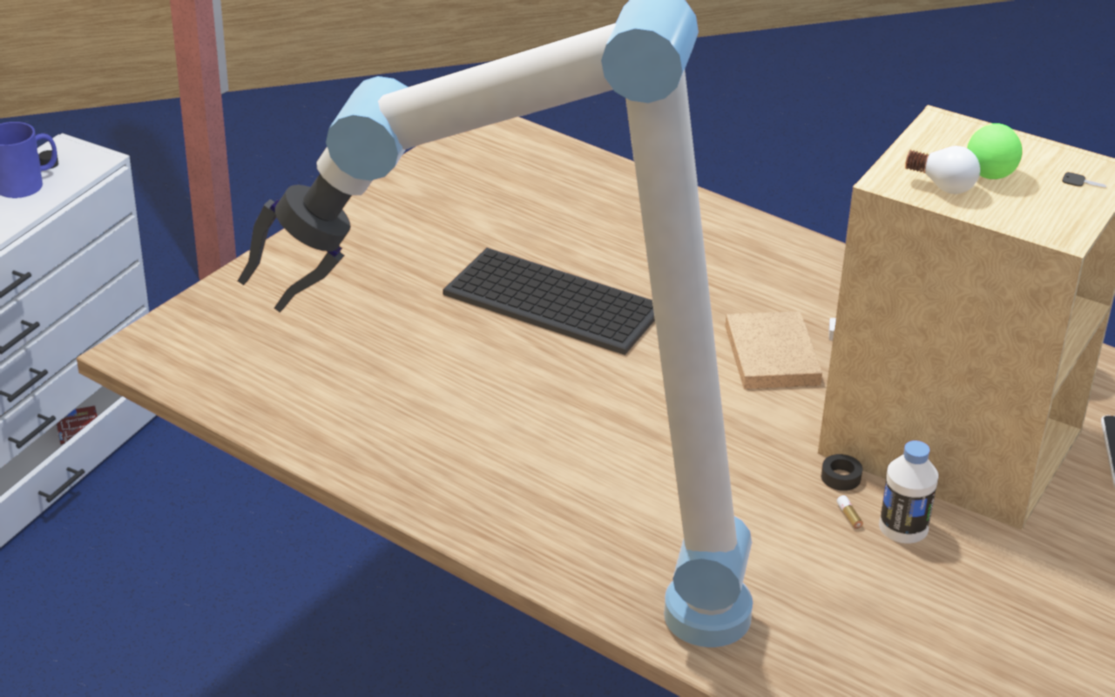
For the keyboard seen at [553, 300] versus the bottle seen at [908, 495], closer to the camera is the bottle.
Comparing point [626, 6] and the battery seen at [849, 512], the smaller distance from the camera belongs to point [626, 6].
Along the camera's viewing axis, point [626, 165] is 3.13 m out.
